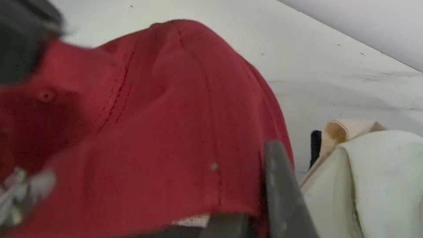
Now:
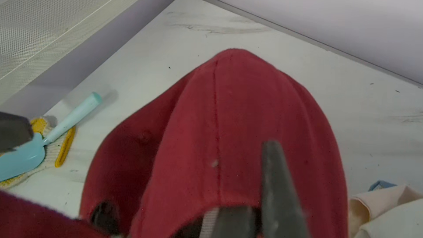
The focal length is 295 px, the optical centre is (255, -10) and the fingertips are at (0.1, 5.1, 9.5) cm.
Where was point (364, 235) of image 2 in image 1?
[342, 152]
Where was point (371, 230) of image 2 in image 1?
[349, 149]
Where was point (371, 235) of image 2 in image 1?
[349, 152]
